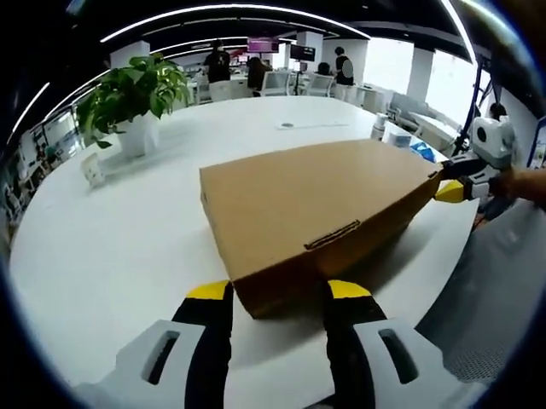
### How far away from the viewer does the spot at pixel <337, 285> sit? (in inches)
3.8 in.

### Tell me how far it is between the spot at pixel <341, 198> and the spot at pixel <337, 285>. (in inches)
Looks like 2.4 in.

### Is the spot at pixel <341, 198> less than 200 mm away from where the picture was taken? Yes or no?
Yes

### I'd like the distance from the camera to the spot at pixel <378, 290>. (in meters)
It's roughly 0.181 m from the lens.

